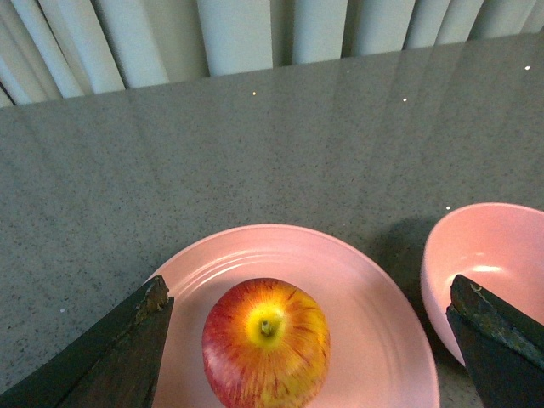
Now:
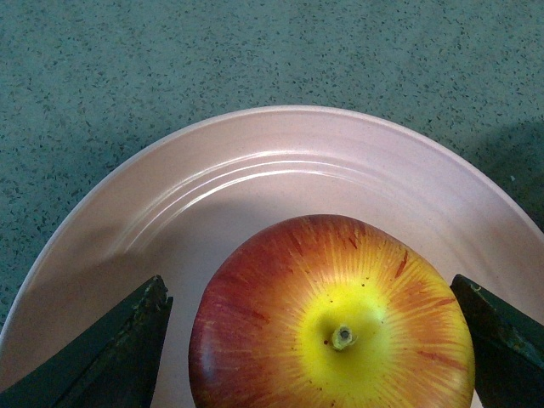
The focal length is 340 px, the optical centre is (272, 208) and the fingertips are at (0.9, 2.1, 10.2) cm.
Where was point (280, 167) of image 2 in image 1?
[252, 259]
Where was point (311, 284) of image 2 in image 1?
[252, 304]
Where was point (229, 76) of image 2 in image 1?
[222, 208]
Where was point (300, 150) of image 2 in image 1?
[263, 248]
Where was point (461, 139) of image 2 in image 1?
[365, 233]
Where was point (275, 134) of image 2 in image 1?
[248, 241]
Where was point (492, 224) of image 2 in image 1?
[372, 283]
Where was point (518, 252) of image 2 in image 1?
[386, 297]
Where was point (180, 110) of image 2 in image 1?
[193, 230]
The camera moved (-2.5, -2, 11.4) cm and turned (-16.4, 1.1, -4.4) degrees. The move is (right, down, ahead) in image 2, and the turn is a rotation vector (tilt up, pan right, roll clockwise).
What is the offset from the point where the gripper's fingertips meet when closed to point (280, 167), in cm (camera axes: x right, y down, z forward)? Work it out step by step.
Same point in image 1: (252, 259)
Lens distortion: small
Corrected for the turn = (252, 259) rotated by (16.4, -1.1, 4.4) degrees = (245, 159)
Parallax in x = 245 - 280 = -35 px
Pixels from centre = 245 - 272 = -27 px
Depth = (focal length * move right - pixels from centre * move ahead) / parallax = (340 * (-2.5) - (-27) * 11.4) / (-35) = (-850 - (-307.8)) / (-35) = -542.2 / (-35) = 15.5 cm
Right of the camera = (x - centre x) * depth / focal length = (280 - 272) * 15.5 / 340 = 0.4 cm
Down from the camera = (y - centre y) * depth / focal length = (167 - 208) * 15.5 / 340 = -1.9 cm
From the fingertips = (right, down, depth) - fingertips = (0.4, -1.9, 15.5) - (0.9, 2.1, 10.2) = (-0.5, -4.0, 5.3) cm
Between the fingers? no
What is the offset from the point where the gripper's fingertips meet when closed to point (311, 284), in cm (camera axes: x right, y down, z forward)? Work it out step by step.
Same point in image 1: (252, 304)
Lens distortion: small
Corrected for the turn = (252, 304) rotated by (16.4, -1.1, 4.4) degrees = (243, 202)
Parallax in y = 202 - 284 = -82 px
Pixels from centre = 202 - 208 = -6 px
Depth = (focal length * move down - pixels from centre * move ahead) / parallax = (340 * (-2) - (-6) * 11.4) / (-82) = (-680 - (-68.4)) / (-82) = -611.6 / (-82) = 7.5 cm
Right of the camera = (x - centre x) * depth / focal length = (311 - 272) * 7.5 / 340 = 0.9 cm
Down from the camera = (y - centre y) * depth / focal length = (284 - 208) * 7.5 / 340 = 1.7 cm
From the fingertips = (right, down, depth) - fingertips = (0.9, 1.7, 7.5) - (0.9, 2.1, 10.2) = (0.0, -0.4, -2.7) cm
Between the fingers? maybe
